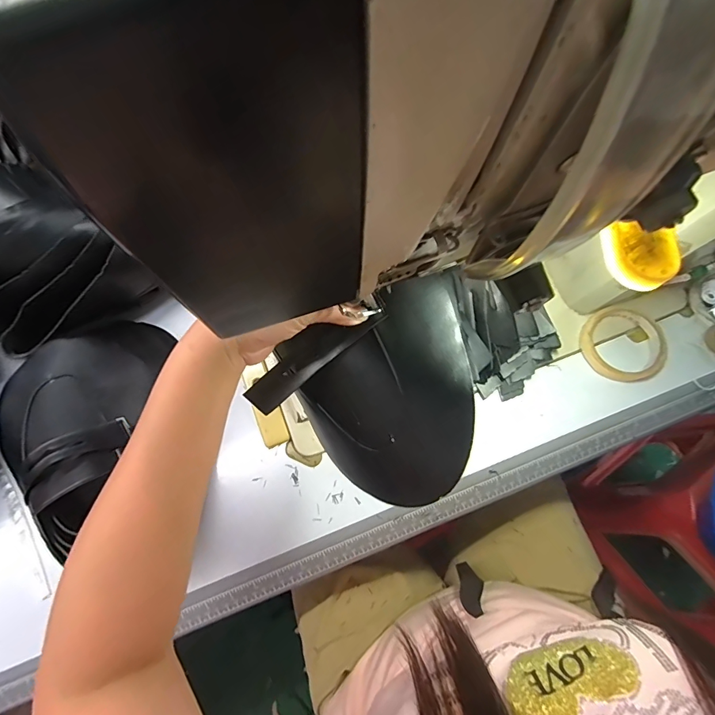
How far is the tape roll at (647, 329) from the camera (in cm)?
45.9
